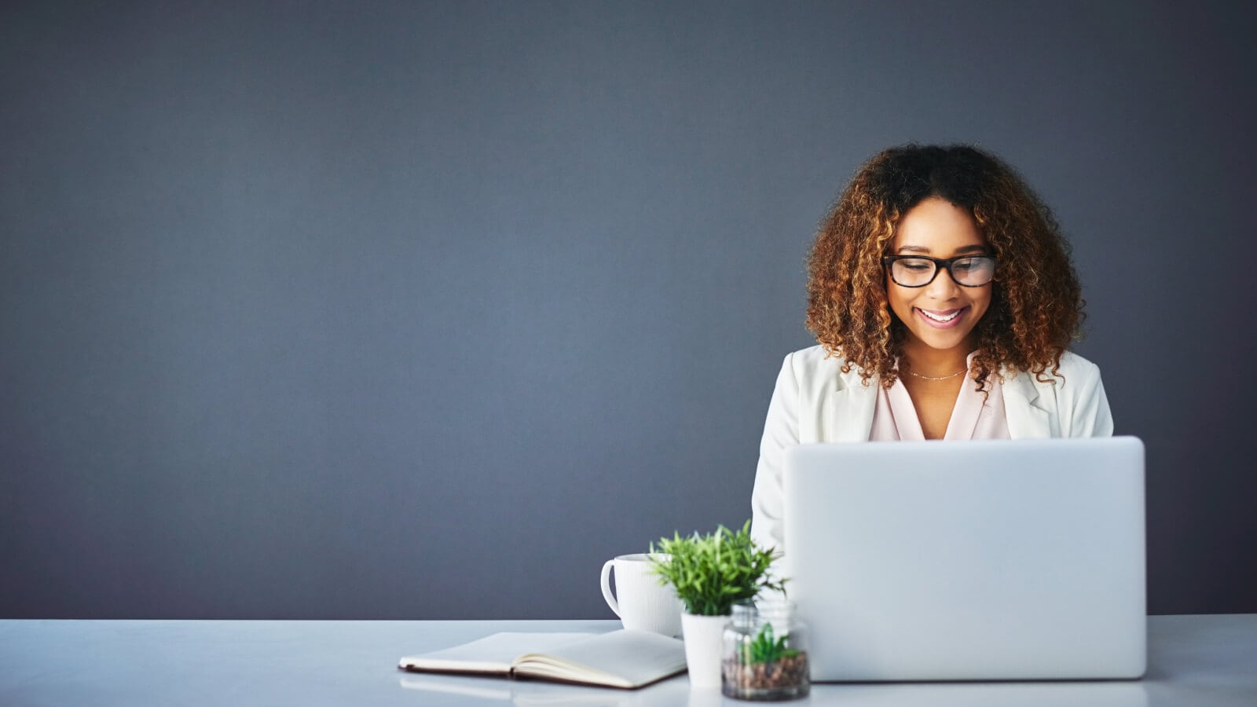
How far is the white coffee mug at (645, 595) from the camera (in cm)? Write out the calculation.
Opposite edges: (621, 555), (679, 638)
True span ≈ 12.1 cm
Span in pixels = √((679 - 621)² + (638 - 555)²) = 101 px
Focal length ≈ 1100 px
Distance from the camera = focal length × true span / span in pixels = 1100 × 12.1 / 101 = 131.8 cm
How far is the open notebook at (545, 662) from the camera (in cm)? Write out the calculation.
Opposite edges: (398, 661), (686, 659)
True span ≈ 30.6 cm
Span in pixels = √((686 - 398)² + (661 - 659)²) = 288 px
Distance from the camera = focal length × true span / span in pixels = 1100 × 30.6 / 288 = 116.9 cm
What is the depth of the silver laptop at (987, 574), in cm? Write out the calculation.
Opposite edges: (783, 558), (1145, 558)
True span ≈ 34.9 cm
Span in pixels = 1145 - 783 = 362 px
Distance from the camera = focal length × true span / span in pixels = 1100 × 34.9 / 362 = 106.0 cm
